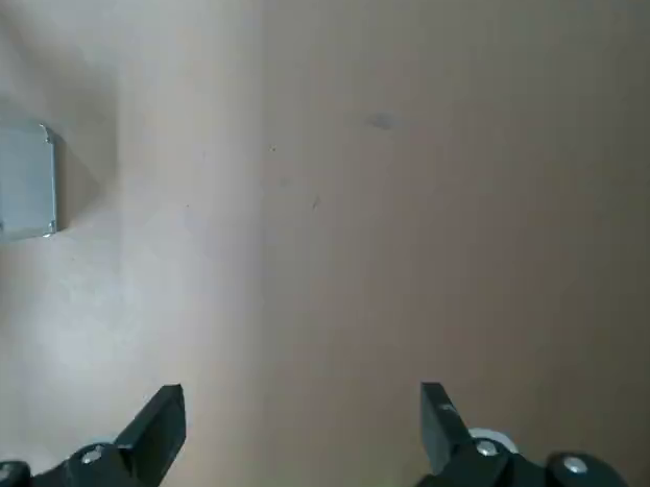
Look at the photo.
1. I need to know which of point x=437, y=375 and the kit at x=23, y=183 is farther from the camera.
Point x=437, y=375 is further.
2. What depth does the camera see point x=568, y=82 at in cm?
Maybe 58.3 cm.
3. how far between point x=117, y=44 and the kit at x=23, y=183
(in cm)
Looks like 23.5 cm.
4. distance camera point x=328, y=405
(in cm)
Its depth is about 64.6 cm.
5. Depth-wise, point x=216, y=387 or point x=2, y=159: which comes first?
That's point x=2, y=159.
